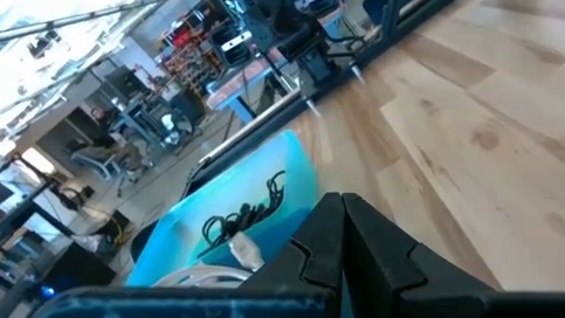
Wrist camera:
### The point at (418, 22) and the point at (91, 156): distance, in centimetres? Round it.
468

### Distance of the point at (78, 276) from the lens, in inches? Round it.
125

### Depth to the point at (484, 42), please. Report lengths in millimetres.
469

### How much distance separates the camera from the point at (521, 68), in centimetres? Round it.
38

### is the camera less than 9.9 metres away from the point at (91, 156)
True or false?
true

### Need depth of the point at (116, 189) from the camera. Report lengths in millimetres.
4641

